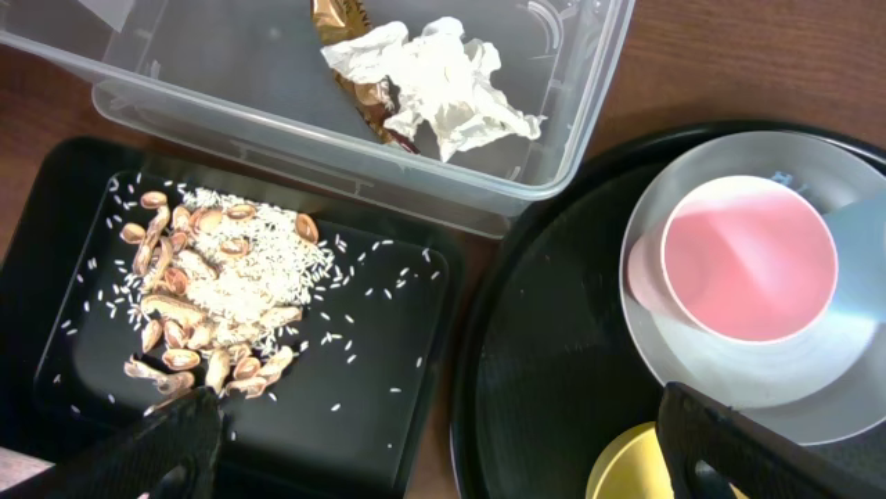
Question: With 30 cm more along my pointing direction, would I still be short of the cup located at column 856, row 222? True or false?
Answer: false

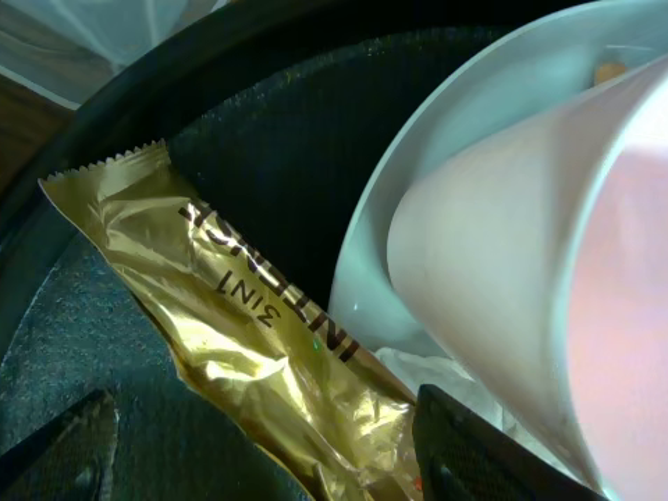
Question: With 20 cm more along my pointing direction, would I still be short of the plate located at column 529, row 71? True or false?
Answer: false

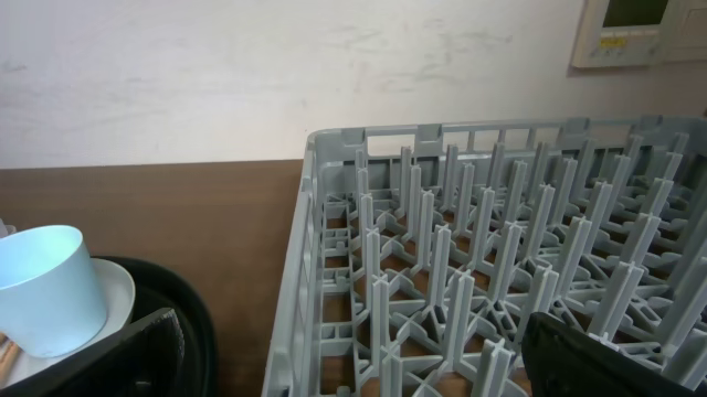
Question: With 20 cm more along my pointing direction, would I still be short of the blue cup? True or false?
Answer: false

